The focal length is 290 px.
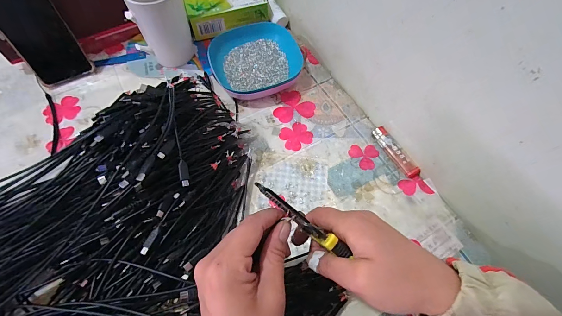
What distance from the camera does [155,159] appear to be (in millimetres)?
306

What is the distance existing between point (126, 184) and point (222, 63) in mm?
265

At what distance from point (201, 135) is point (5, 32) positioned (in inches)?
12.33

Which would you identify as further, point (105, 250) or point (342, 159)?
point (342, 159)

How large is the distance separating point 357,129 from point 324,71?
0.126m

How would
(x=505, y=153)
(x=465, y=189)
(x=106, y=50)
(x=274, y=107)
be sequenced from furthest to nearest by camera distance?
(x=106, y=50), (x=274, y=107), (x=465, y=189), (x=505, y=153)

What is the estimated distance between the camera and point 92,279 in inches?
11.77

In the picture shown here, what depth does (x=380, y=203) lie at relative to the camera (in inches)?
14.84

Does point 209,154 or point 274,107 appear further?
point 274,107

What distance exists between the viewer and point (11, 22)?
398mm

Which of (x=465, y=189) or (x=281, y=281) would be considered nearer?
(x=281, y=281)

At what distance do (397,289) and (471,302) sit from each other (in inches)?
2.02

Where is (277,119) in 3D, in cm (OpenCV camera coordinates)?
(-0.5, -5.9, 44.0)

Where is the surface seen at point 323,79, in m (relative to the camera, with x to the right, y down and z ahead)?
(0.071, -0.132, 0.481)

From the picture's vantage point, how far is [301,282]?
1.007 feet

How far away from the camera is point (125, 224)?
31.1cm

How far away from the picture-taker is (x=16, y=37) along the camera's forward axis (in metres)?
0.406

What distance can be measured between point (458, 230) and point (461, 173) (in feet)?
0.247

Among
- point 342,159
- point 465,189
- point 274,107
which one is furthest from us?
point 274,107

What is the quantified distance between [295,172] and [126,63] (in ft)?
1.130

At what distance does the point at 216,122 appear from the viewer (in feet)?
1.238

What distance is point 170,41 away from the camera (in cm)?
44.9

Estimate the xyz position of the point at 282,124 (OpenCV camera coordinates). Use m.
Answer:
(0.002, -0.050, 0.435)
